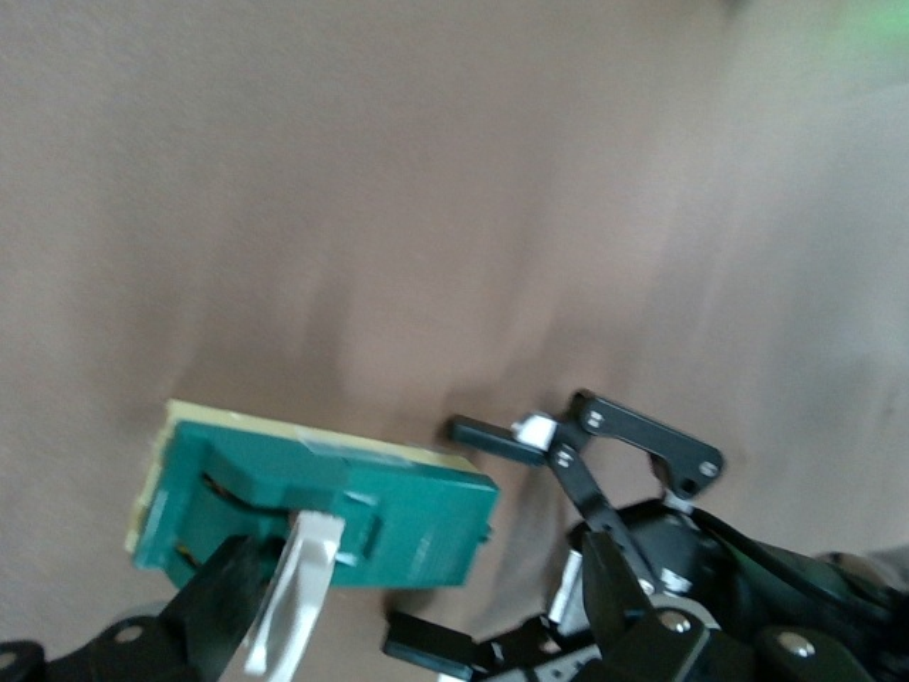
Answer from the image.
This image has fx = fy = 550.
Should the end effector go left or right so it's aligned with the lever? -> left
